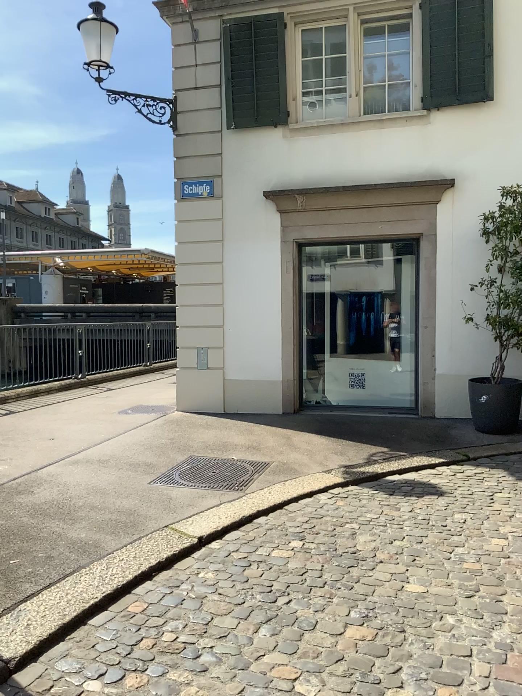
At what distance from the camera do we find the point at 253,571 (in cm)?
322

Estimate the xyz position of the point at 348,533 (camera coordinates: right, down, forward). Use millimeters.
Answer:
(546, 1187, 3689)

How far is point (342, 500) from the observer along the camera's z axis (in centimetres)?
431

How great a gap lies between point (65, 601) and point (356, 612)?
144 cm

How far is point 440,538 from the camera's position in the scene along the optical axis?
3.50 metres

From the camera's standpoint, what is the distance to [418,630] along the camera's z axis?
2.55 metres

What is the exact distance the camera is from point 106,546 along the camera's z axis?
11.3ft

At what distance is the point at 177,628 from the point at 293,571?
77cm

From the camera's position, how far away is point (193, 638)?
259 centimetres

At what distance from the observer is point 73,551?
11.0 feet

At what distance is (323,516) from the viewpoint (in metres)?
4.01

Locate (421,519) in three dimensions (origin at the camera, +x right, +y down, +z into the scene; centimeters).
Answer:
(105, 114, 383)

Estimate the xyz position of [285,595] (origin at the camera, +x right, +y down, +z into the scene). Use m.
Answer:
(0.12, 1.26, 2.93)

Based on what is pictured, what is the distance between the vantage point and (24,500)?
13.4 ft
